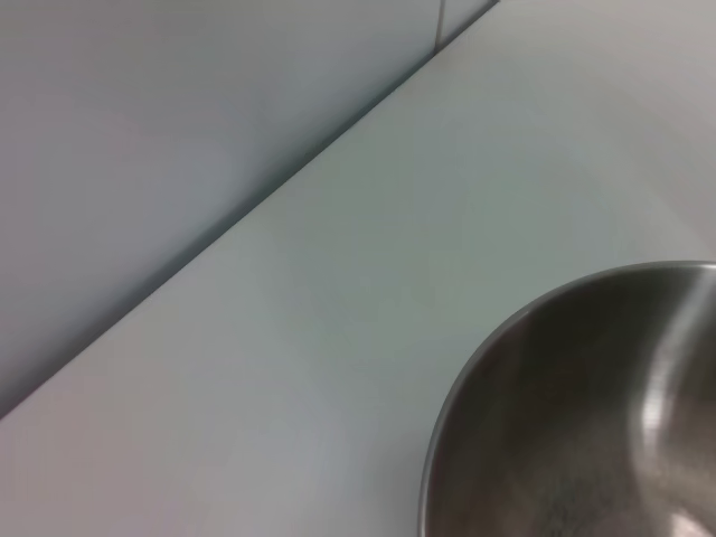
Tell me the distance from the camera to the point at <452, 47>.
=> 48.2 centimeters.
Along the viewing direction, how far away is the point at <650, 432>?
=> 29.3 centimeters.
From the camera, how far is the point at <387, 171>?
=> 41.5 centimeters.
